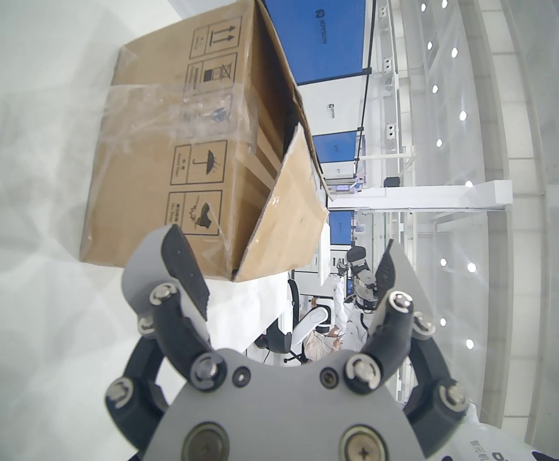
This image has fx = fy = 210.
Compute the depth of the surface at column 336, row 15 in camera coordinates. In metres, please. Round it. Depth: 1.89 metres.
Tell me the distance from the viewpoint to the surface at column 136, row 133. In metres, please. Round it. 0.19 metres or so.
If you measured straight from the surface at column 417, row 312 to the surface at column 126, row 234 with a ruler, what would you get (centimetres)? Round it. Around 22 centimetres, point to point.
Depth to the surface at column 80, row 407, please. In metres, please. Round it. It's 0.18 metres away.
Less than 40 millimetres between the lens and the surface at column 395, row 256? no
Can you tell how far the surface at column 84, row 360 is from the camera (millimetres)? Roughly 187 millimetres from the viewpoint.
